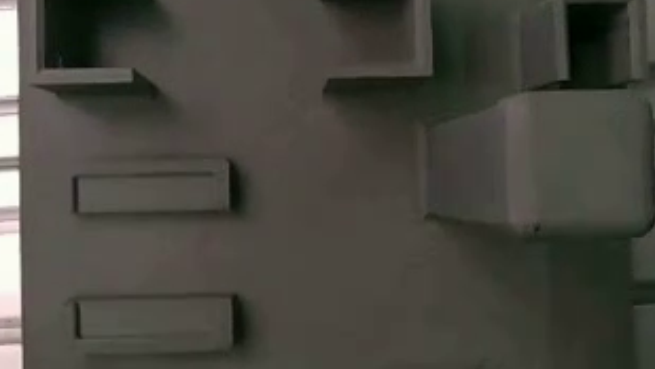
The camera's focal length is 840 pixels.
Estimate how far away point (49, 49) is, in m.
0.269
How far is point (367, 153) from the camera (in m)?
0.299
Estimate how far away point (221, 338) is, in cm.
28.5
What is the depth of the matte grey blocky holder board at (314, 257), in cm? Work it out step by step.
Physical size: about 21.6 cm
Edge pixels: (22, 261), (626, 253)
Size in the image = sqrt((626 - 22)^2 + (261 - 253)^2) = 604 px
Distance from the camera = focal length * physical size / size in the image = 840 * 21.6 / 604 = 30.0 cm
